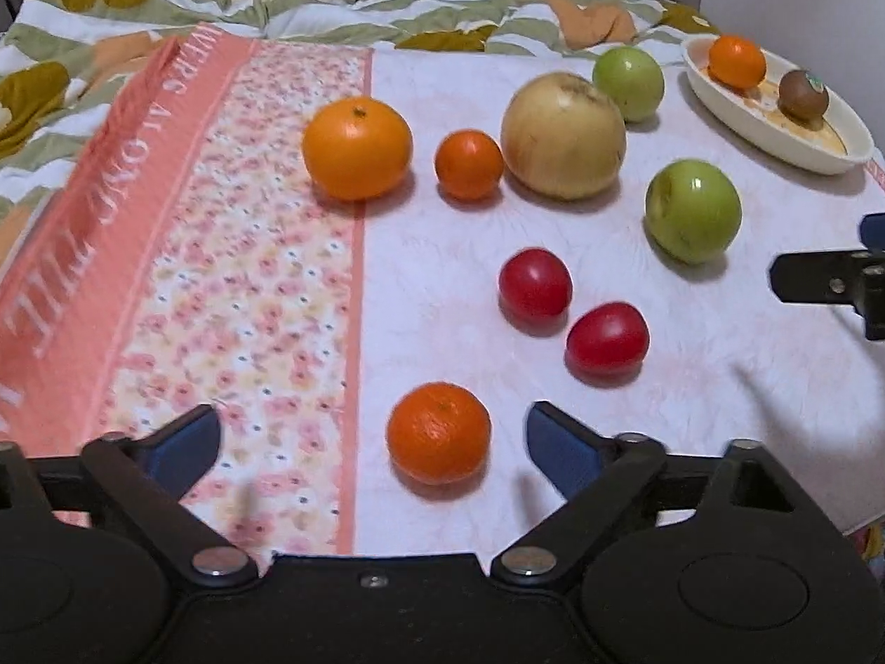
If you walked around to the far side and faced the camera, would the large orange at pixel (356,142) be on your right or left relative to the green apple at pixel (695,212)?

Right

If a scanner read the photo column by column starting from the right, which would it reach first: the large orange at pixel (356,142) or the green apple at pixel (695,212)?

The green apple

